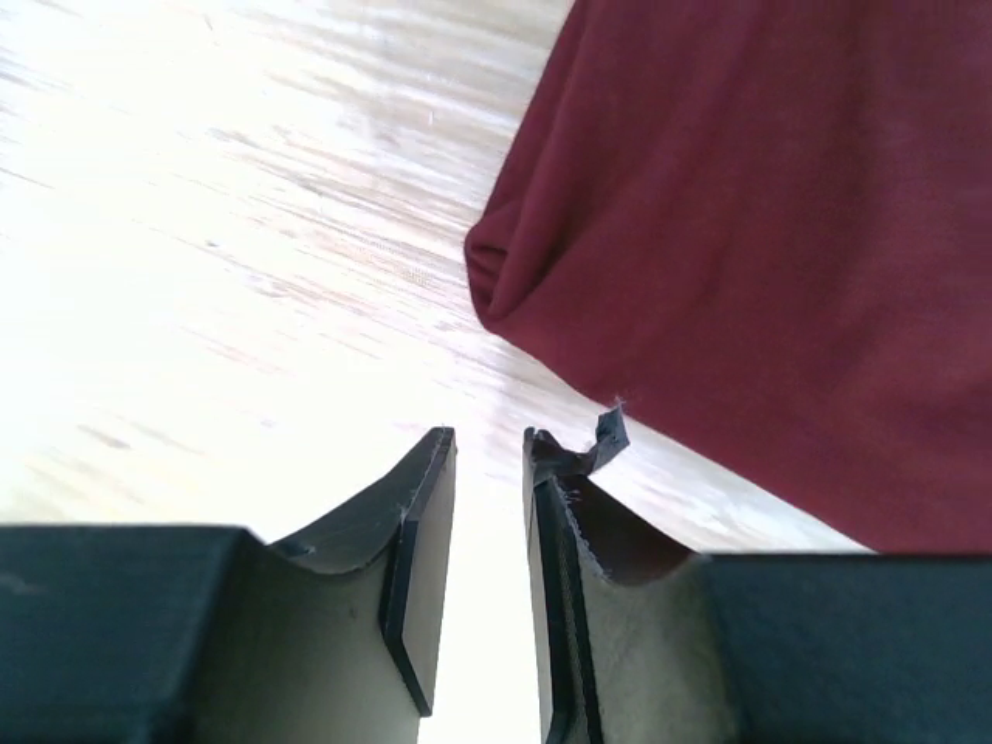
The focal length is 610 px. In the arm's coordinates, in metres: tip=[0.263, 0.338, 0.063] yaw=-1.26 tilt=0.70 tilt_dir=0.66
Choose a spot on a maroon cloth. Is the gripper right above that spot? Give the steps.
Maroon cloth: at (732, 233)
Going straight down, the gripper lands at: (534, 392)
Offset right in the image ≈ 0.056 m
Offset up in the image ≈ 0.051 m
Image right, in the arm's axes = (cos(yaw), sin(yaw)) = (cos(-1.26), sin(-1.26)) = (0.306, -0.952)
Image up, in the arm's axes = (-sin(yaw), cos(yaw)) = (0.952, 0.306)
Move = offset right × image right + offset up × image up = 0.056 × (0.306, -0.952) + 0.051 × (0.952, 0.306) = (0.066, -0.038) m
Target = tip + move = (0.263, 0.338) + (0.066, -0.038) = (0.329, 0.300) m
Length of the move = √(0.066² + (-0.038)²) = 0.076 m
Lined up (within 0.02 m)? 0.076 ≥ 0.02, so no
